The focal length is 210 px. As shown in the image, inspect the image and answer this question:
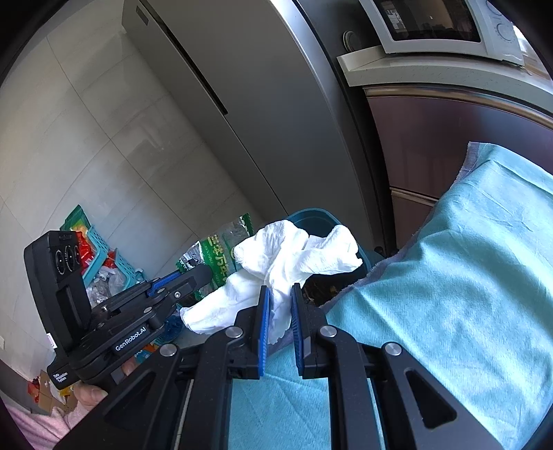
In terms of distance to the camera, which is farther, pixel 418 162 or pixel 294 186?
pixel 294 186

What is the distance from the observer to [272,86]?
0.461m

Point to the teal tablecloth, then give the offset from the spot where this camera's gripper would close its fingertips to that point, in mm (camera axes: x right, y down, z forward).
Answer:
(449, 294), offset (122, 3, -17)

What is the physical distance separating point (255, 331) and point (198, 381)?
3.3cm

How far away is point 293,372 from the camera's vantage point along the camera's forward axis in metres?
0.138

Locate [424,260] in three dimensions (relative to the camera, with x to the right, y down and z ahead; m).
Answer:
(0.113, 0.016, 0.136)

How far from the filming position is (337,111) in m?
0.428

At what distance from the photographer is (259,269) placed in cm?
13.8

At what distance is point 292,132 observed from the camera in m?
0.572

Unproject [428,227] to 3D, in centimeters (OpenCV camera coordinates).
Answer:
(12.8, -1.1, 14.9)

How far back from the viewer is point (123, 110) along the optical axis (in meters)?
0.699

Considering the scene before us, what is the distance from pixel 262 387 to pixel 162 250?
3.628 feet

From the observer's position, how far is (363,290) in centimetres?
15.3

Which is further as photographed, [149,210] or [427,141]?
[149,210]

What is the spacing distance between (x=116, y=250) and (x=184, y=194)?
0.478m

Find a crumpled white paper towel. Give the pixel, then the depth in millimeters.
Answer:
[287, 256], 132 millimeters

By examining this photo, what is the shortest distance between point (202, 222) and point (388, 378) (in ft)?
3.945

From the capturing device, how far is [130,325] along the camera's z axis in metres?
0.099
